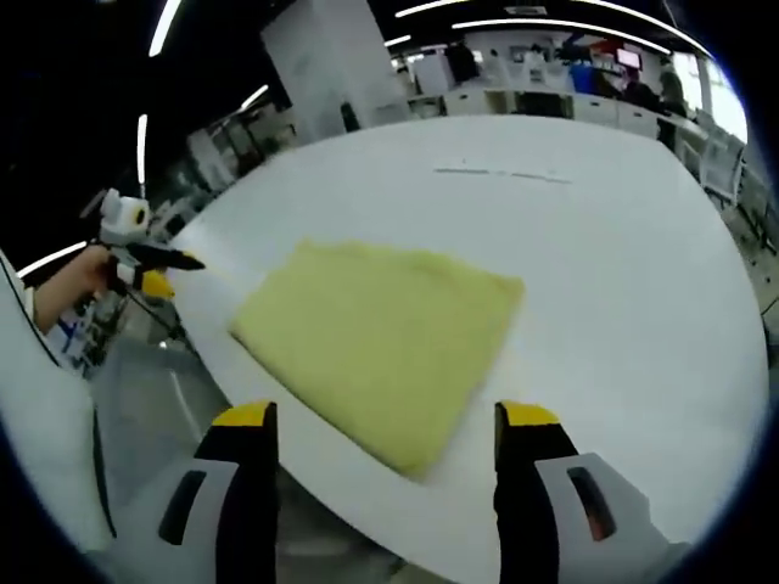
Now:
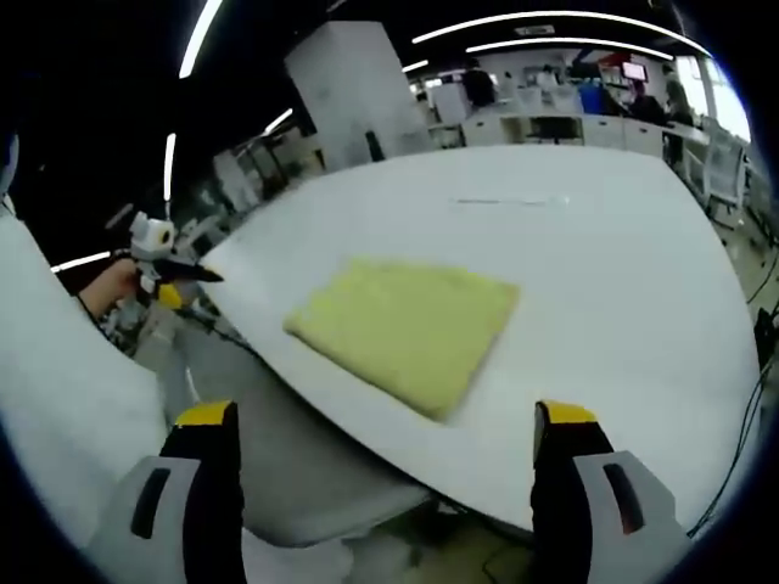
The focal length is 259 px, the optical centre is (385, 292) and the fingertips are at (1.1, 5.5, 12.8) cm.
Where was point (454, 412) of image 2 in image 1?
[436, 467]
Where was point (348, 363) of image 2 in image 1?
[296, 385]
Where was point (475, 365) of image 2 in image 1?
[465, 400]
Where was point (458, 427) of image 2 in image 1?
[440, 488]
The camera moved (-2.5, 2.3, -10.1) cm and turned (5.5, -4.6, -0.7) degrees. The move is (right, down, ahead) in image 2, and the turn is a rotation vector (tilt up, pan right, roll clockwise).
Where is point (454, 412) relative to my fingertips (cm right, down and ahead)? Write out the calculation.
Same point in image 1: (436, 467)
Lens distortion: too large to triangulate
Depth ≈ 25.0 cm
Right of the camera ≈ 7.5 cm
Down from the camera ≈ 12.9 cm
From the fingertips = (right, down, depth) − fingertips = (7.5, 12.9, 25.0) − (1.1, 5.5, 12.8) = (6.4, 7.4, 12.2) cm
Between the fingers? no
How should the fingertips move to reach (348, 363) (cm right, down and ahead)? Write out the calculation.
Same point in image 1: (296, 385)
Lens distortion: too large to triangulate
Depth ≈ 34.9 cm
Right of the camera ≈ -5.1 cm
Down from the camera ≈ 9.8 cm
From the fingertips = (right, down, depth) − fingertips = (-5.1, 9.8, 34.9) − (1.1, 5.5, 12.8) = (-6.2, 4.3, 22.1) cm
Between the fingers? no
